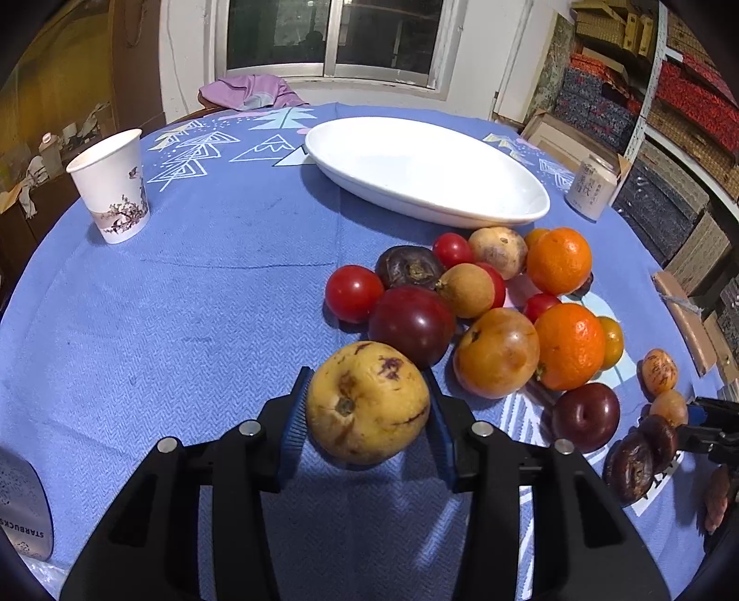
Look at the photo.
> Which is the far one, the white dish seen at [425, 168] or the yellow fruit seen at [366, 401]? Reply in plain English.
Looks like the white dish.
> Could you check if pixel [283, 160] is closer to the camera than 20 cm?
nope
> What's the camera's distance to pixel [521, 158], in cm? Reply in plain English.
Roughly 42.7 cm from the viewpoint.
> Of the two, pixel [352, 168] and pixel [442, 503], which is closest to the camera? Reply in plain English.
Pixel [442, 503] sits closer.
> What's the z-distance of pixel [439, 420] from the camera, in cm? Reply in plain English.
I'd say 8.4 cm.
